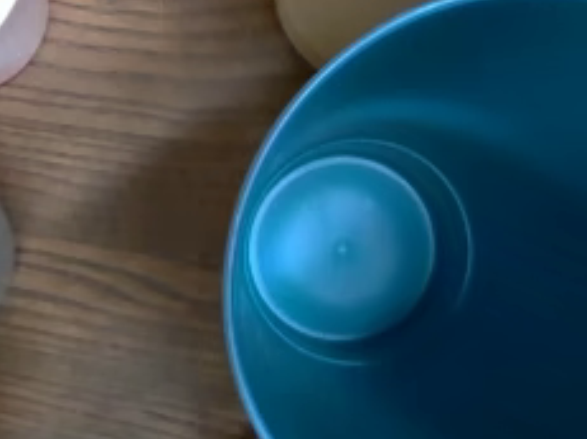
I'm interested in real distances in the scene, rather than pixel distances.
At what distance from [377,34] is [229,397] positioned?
19.1 centimetres

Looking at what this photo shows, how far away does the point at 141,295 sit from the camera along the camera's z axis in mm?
286

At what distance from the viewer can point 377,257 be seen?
290 millimetres

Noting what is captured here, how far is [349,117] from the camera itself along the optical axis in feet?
0.717

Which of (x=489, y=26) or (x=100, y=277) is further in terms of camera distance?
(x=100, y=277)

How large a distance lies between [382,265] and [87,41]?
127 mm

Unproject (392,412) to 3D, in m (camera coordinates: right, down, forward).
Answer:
(0.025, 0.050, 0.214)

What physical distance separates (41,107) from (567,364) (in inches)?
7.38

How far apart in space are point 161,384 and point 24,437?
5.4cm

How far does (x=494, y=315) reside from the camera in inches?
9.46

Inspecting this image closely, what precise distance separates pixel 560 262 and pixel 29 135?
0.176 metres

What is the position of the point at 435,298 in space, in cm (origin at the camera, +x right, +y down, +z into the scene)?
(4.6, 2.7, 28.3)

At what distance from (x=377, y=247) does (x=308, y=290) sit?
2.7cm

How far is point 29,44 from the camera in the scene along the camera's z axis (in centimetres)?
25.9

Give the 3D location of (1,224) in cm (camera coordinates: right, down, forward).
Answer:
(-9.2, 0.1, 25.1)

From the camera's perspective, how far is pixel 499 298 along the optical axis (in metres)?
0.241

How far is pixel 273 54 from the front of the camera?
29.1 cm

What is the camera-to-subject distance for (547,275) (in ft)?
0.713

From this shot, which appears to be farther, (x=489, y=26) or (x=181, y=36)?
(x=181, y=36)

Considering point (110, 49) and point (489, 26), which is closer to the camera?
point (489, 26)

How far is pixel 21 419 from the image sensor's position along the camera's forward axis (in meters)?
0.281
